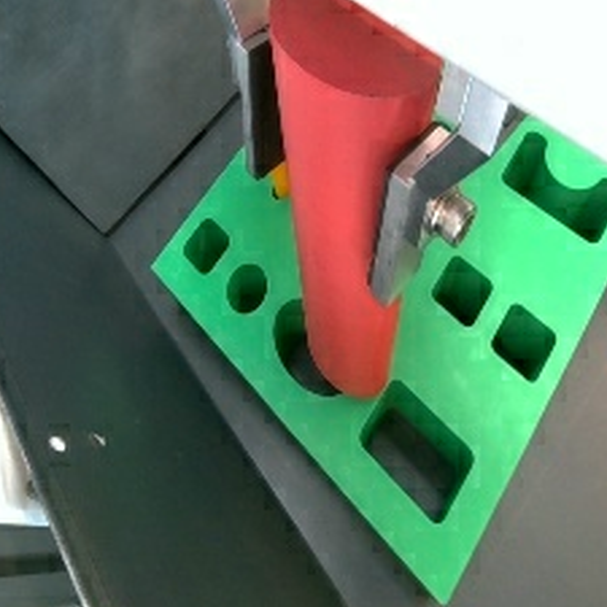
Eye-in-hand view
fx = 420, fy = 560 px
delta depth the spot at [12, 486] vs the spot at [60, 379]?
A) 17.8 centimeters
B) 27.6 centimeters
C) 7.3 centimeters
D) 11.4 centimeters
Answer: D) 11.4 centimeters
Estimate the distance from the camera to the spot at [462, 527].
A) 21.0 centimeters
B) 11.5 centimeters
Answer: A) 21.0 centimeters
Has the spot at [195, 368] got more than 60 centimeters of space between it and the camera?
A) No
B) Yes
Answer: A) No
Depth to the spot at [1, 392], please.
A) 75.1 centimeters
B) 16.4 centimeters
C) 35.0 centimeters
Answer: B) 16.4 centimeters
